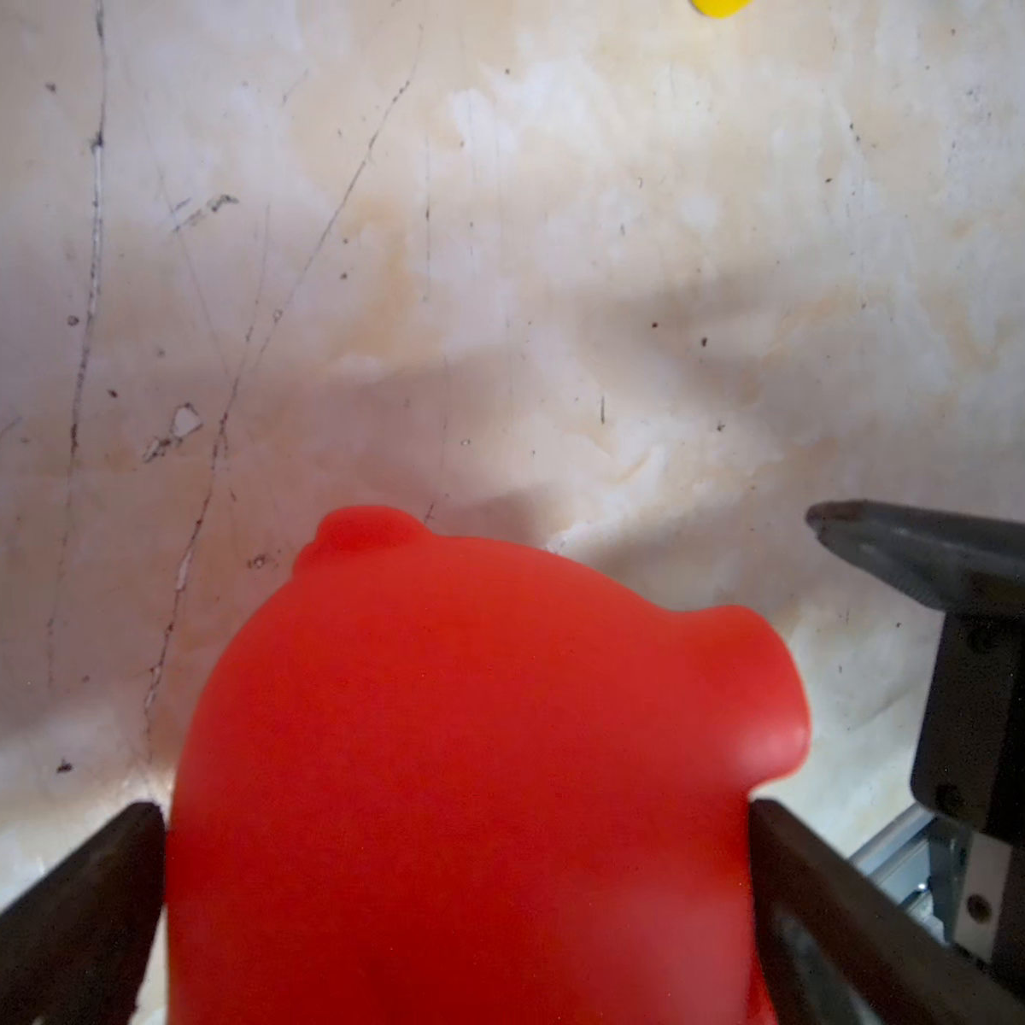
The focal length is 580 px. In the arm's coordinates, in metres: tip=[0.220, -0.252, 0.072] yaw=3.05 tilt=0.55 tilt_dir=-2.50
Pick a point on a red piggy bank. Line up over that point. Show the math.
Red piggy bank: pixel (481, 749)
Where the gripper would land: (448, 832)
Gap right in the image ≈ -0.002 m
Gap up in the image ≈ 0.022 m
Image right, in the arm's axes = (cos(yaw), sin(yaw)) = (cos(3.05), sin(3.05)) = (-0.996, 0.091)
Image up, in the arm's axes = (-sin(yaw), cos(yaw)) = (-0.091, -0.996)
Move = gap right × image right + gap up × image up = -0.002 × (-0.996, 0.091) + 0.022 × (-0.091, -0.996) = (0.000, -0.022) m
New position = tip + move = (0.220, -0.252) + (0.000, -0.022) = (0.220, -0.274) m
Length of the move = √(0.000² + (-0.022)²) = 0.022 m
Lined up before moving (within 0.02 m)? 0.022 ≥ 0.02, so no
